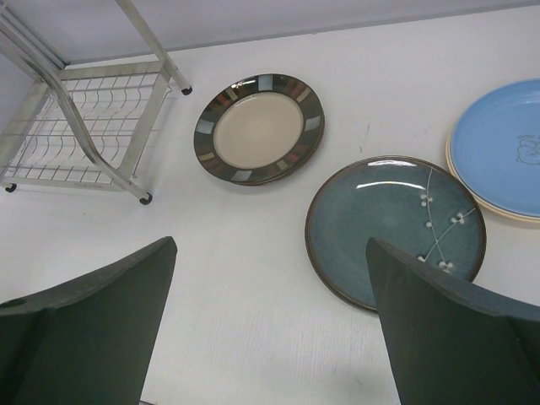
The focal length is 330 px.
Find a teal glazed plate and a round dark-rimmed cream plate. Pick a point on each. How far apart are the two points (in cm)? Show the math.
Teal glazed plate: at (403, 202), depth ≈ 45.3 cm
Round dark-rimmed cream plate: at (259, 130), depth ≈ 56.3 cm
Gap across the image ≈ 23.8 cm
Depth gap = 56.3 - 45.3 = 11.0 cm
Straight-line distance = √(gap across the image² + depth gap²) = √(23.8² + 11.0²) = 26.2 cm
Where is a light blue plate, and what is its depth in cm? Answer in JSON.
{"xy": [495, 137], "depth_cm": 45.2}
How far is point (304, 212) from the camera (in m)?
0.508
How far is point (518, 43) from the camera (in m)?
0.534
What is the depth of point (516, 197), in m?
0.412
